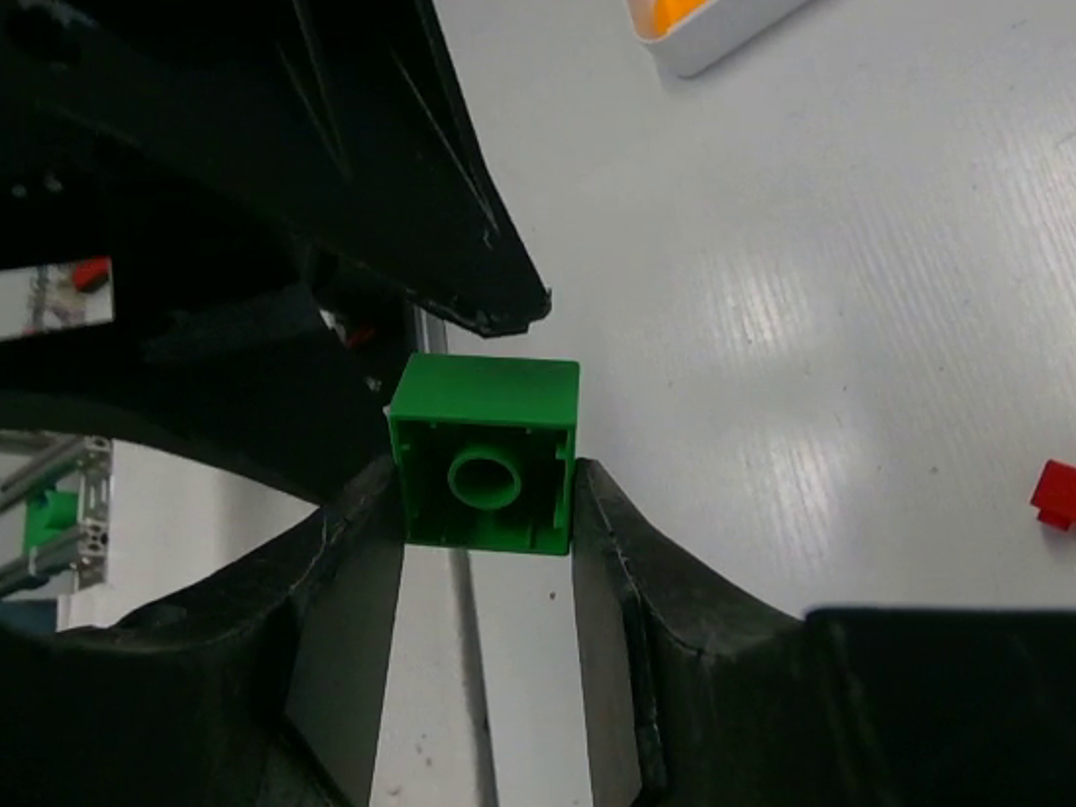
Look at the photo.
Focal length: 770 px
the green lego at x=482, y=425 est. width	3.1 centimeters
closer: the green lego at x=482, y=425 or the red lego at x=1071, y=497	The green lego
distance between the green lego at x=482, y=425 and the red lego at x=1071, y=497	26.6 centimeters
